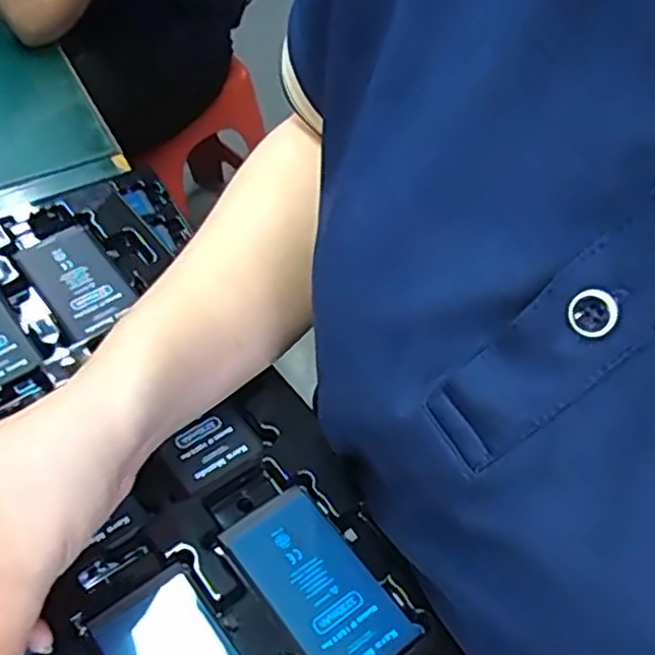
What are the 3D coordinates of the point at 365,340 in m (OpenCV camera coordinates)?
(0.013, 0.004, 0.242)

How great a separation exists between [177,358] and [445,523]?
0.133 m

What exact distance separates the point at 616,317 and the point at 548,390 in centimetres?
2.5

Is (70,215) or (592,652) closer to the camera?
(592,652)

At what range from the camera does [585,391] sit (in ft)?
0.612

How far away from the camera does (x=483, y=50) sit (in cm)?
20.7

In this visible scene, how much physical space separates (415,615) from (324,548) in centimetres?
4.7

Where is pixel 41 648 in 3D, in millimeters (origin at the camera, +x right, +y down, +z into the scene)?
(-105, 118, 261)

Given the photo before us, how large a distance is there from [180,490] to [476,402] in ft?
0.581

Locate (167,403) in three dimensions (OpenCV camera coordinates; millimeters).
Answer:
(-66, 31, 298)

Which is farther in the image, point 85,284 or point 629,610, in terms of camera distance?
point 85,284

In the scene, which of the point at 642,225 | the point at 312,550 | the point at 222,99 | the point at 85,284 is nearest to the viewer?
the point at 642,225

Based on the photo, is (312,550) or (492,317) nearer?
(492,317)

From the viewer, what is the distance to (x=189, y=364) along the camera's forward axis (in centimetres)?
30.4

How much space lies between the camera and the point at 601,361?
18.3 cm

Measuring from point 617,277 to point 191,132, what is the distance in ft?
4.019

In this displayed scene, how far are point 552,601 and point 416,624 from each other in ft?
0.364

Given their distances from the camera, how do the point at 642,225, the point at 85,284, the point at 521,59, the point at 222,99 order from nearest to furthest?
the point at 642,225 → the point at 521,59 → the point at 85,284 → the point at 222,99

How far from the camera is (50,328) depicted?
0.381m

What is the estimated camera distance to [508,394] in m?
0.199

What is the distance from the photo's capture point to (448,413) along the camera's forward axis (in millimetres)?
213

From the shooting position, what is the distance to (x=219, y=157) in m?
1.755

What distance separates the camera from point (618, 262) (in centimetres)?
17.8
